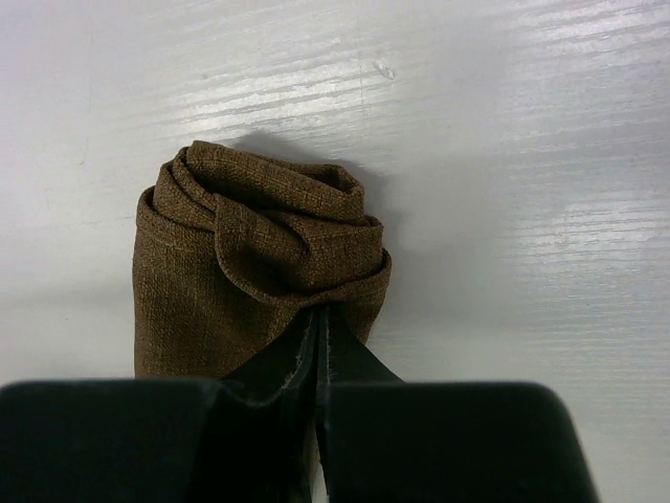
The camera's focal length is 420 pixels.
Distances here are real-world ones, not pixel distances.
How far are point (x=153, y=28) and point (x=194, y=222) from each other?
around 7 centimeters
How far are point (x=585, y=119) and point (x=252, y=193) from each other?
around 10 centimeters
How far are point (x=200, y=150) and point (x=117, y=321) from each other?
around 11 centimeters
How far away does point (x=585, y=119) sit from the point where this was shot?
around 12 centimeters
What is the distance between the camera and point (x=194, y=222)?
around 13 centimeters
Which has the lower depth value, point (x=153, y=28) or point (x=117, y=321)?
point (x=153, y=28)
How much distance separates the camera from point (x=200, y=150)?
around 13 centimeters
